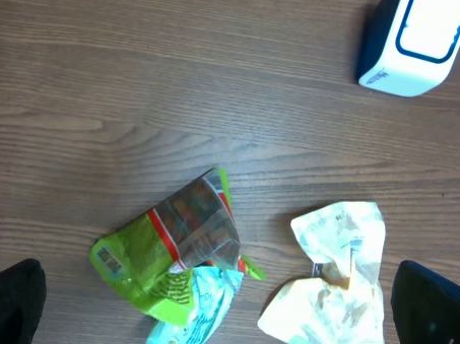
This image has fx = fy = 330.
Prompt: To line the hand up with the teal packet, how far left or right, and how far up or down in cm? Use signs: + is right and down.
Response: [0.2, 19.0]

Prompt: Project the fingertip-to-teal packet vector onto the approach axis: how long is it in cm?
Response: 18.1

